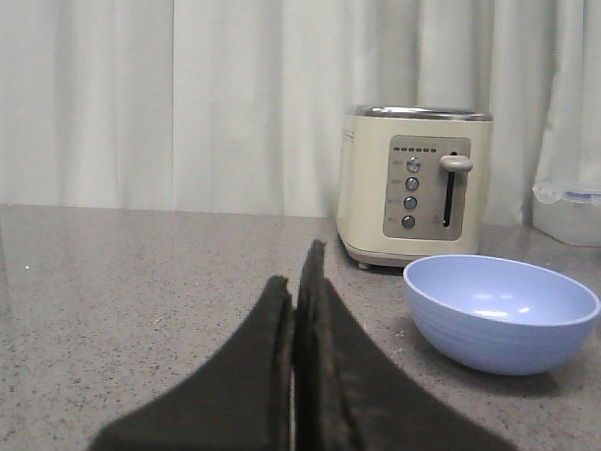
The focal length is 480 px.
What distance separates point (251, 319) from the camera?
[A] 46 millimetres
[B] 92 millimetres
[B]
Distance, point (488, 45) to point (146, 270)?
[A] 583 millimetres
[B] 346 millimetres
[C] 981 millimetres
[A]
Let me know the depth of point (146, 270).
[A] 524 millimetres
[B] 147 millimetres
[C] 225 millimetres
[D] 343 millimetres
[A]
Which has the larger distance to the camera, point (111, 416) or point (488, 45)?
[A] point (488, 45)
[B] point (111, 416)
[A]
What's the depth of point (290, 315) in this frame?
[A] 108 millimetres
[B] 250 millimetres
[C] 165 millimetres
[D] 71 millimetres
[A]
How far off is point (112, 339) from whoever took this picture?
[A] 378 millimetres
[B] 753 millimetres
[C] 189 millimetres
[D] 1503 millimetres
[A]
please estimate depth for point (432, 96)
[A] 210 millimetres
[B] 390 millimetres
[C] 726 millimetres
[C]
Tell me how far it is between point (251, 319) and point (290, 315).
18 millimetres.
